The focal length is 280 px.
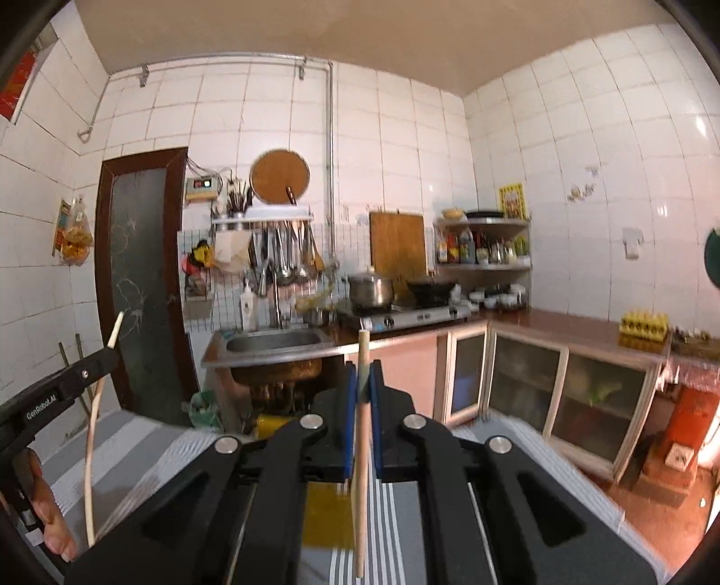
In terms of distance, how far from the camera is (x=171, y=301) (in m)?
1.366

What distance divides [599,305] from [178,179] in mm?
2716

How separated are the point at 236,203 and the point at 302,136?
635 mm

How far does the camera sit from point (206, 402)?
4.413 feet

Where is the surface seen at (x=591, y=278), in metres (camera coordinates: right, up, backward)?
(1.484, 0.106, -1.321)

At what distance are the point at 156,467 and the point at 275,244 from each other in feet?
4.348

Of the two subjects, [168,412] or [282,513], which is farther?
[168,412]

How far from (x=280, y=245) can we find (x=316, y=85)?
48.52 inches

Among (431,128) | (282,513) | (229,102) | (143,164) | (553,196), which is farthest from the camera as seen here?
(431,128)

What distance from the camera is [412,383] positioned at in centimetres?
142.9

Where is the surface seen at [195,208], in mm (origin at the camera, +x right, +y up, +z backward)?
(-968, 510, -1361)

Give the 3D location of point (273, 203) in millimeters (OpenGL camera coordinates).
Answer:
(-517, 547, -1533)

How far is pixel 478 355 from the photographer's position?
5.080 feet

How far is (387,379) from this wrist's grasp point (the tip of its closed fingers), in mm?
1300

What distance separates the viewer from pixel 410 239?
1.924 metres

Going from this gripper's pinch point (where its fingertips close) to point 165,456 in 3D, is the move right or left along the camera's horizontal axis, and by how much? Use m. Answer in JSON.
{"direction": "left", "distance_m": 0.388}

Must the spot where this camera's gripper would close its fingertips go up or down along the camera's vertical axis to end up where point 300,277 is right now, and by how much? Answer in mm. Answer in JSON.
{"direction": "up", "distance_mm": 136}

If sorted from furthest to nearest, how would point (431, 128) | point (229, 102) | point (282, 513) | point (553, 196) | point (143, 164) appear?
1. point (431, 128)
2. point (553, 196)
3. point (229, 102)
4. point (143, 164)
5. point (282, 513)

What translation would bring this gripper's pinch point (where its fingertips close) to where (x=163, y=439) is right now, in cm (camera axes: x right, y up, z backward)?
(-43.1, -27.8, -29.8)

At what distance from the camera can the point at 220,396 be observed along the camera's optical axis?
103.6cm

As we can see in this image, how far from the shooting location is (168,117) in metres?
1.184

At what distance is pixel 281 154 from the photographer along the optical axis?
1511mm

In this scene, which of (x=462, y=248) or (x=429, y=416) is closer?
(x=429, y=416)

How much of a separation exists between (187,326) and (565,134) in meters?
2.776

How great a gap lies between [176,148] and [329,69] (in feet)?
4.036

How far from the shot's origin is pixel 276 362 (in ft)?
3.733
